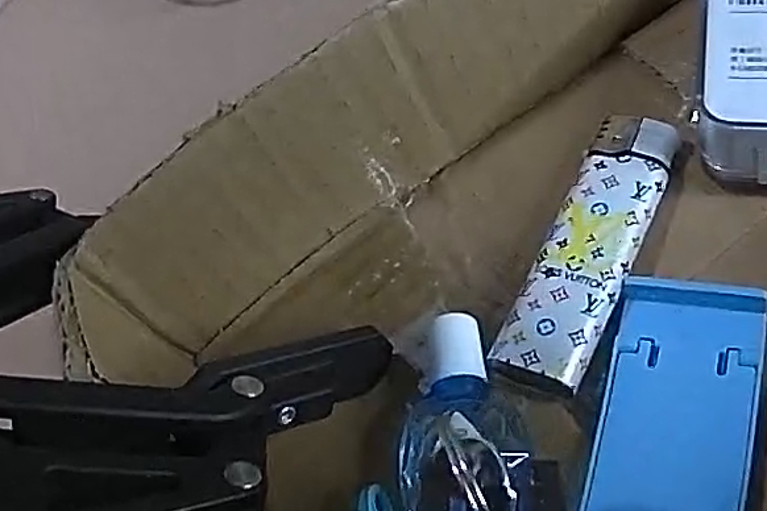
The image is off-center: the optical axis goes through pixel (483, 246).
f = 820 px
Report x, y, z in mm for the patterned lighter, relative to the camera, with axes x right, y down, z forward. (25, 0, 197)
